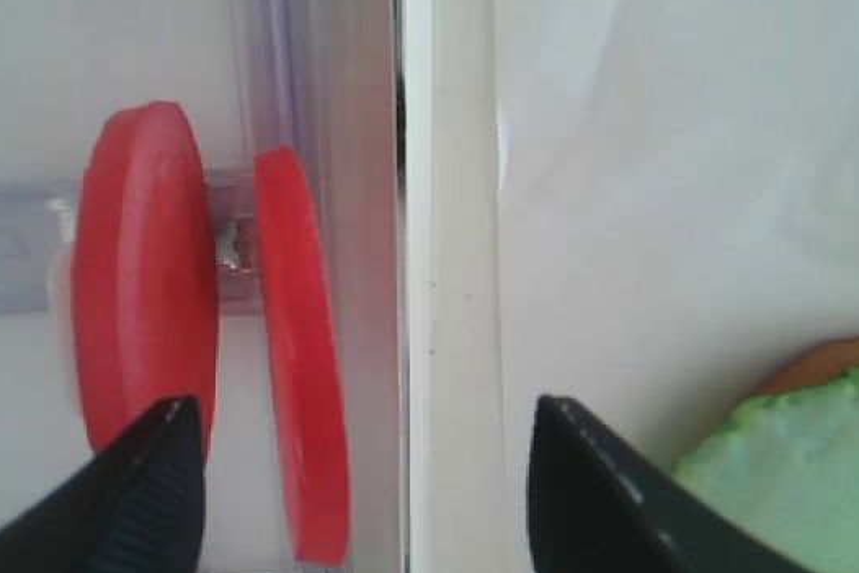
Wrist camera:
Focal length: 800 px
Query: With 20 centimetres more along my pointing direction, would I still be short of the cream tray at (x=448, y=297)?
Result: no
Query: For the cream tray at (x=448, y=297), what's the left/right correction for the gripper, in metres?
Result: right by 0.024
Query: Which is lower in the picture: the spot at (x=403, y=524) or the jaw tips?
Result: the spot at (x=403, y=524)
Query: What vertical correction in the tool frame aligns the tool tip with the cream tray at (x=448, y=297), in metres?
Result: down by 0.021
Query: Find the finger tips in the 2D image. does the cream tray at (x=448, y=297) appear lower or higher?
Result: higher
